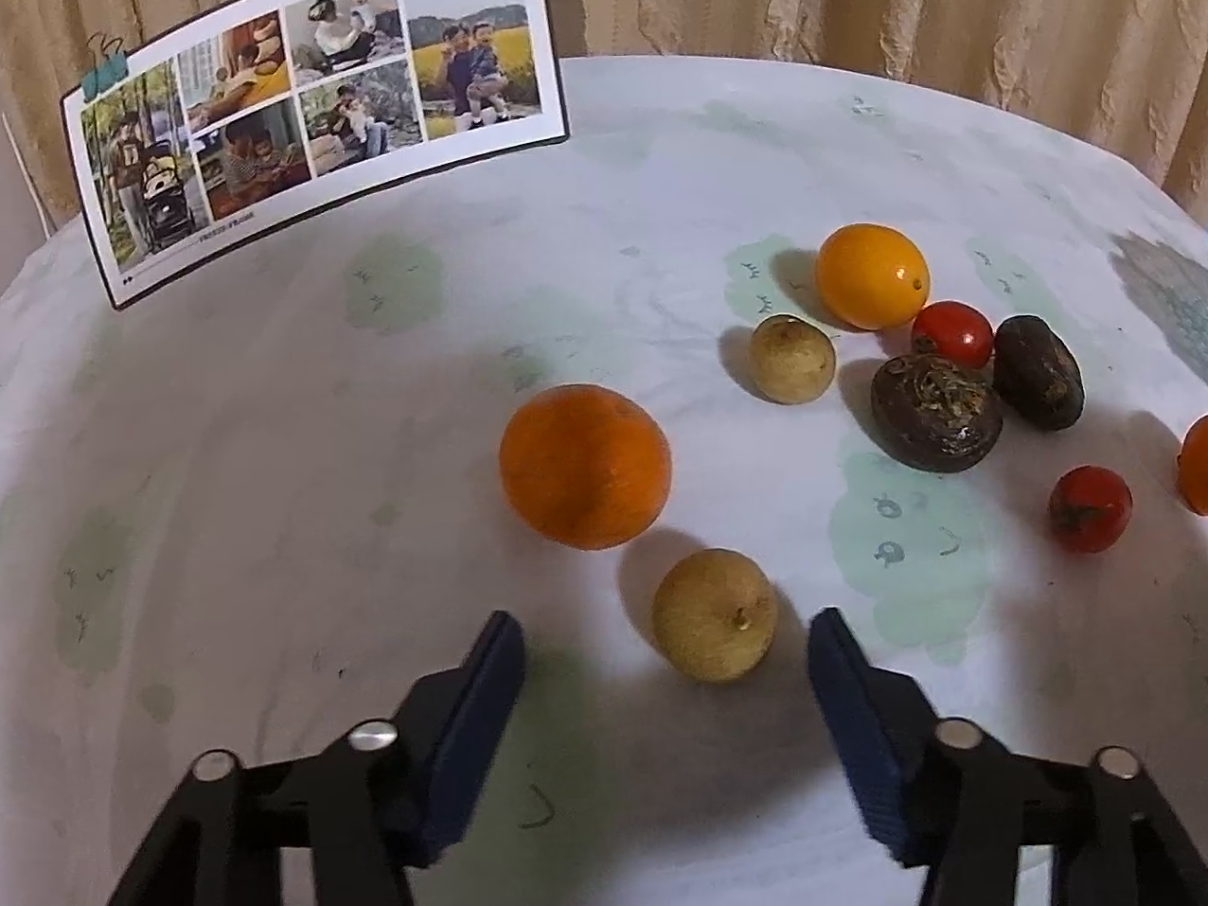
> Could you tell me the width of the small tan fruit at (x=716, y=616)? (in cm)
It's about 3 centimetres across.
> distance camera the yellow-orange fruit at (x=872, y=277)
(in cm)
Its depth is about 17 centimetres.
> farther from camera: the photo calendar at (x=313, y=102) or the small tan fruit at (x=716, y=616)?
The photo calendar.
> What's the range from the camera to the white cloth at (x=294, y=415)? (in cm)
Around 17 centimetres.
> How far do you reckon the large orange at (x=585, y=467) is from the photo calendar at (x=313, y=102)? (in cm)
It comes to 28 centimetres.
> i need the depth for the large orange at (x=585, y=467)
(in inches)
Somewhere near 5 inches.
